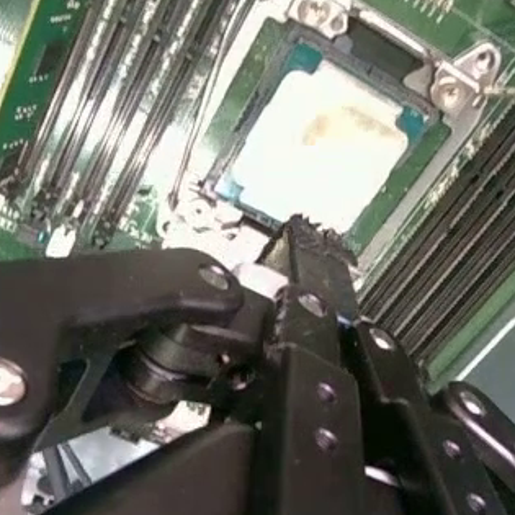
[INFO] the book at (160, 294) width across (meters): Not in the image
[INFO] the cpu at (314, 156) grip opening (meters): 0.04
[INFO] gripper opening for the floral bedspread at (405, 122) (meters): No floral bedspread visible
